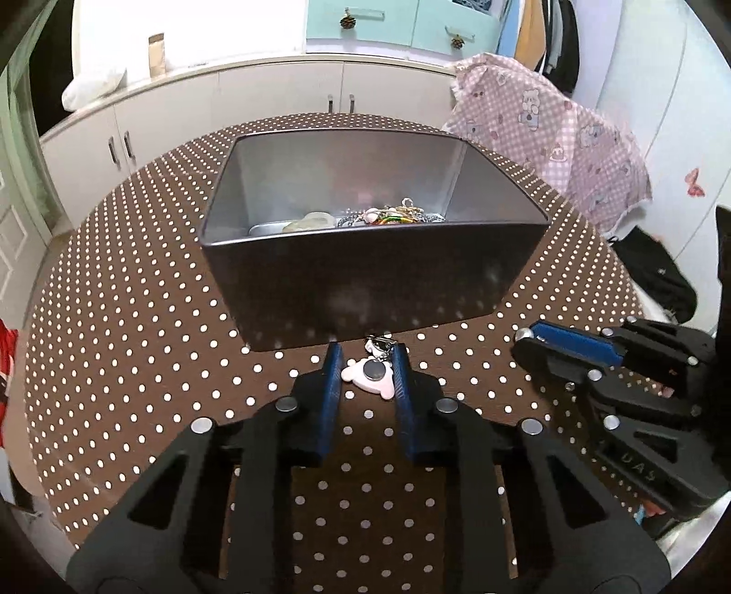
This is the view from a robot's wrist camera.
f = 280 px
depth of the spot at pixel 361,358 (cm) = 12.8
sensor-to-dotted counter near 137,357 distance (cm) = 10.6
the spot at pixel 459,223 depth (cm) = 9.1
the dark metal box near 366,283 z distance from camera (cm) = 10.3
depth at the little white bear-shaped charm near 369,373 (cm) = 11.8
